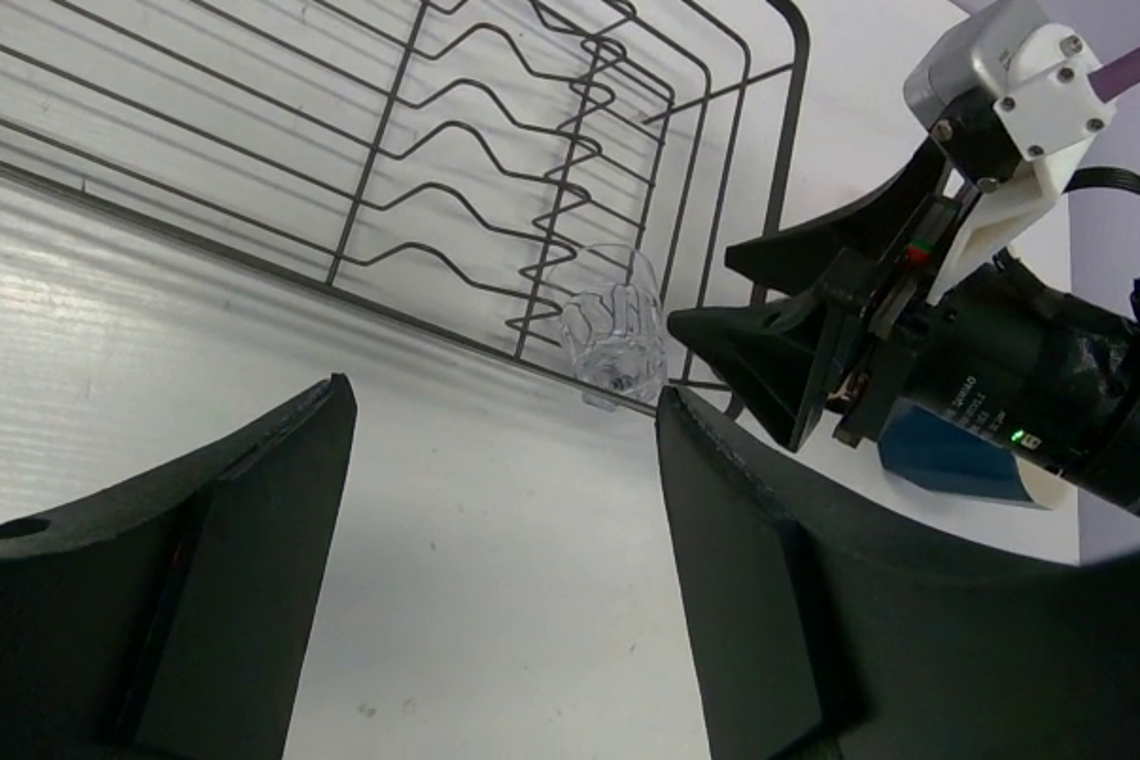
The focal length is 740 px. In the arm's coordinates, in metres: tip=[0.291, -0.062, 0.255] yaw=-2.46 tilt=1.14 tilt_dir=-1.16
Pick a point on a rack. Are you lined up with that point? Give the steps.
Rack: pixel (301, 65)
Going straight down, the gripper lands at: (262, 422)
Offset right in the image ≈ 0.003 m
Offset up in the image ≈ 0.186 m
Image right, in the arm's axes = (cos(yaw), sin(yaw)) = (cos(-2.46), sin(-2.46)) = (-0.777, -0.630)
Image up, in the arm's axes = (-sin(yaw), cos(yaw)) = (0.630, -0.777)
Move = offset right × image right + offset up × image up = 0.003 × (-0.777, -0.630) + 0.186 × (0.630, -0.777) = (0.115, -0.146) m
New position = tip + move = (0.291, -0.062) + (0.115, -0.146) = (0.406, -0.208) m
Distance to move = √(0.115² + (-0.146)²) = 0.186 m
Lined up (within 0.02 m)? 0.186 ≥ 0.02, so no
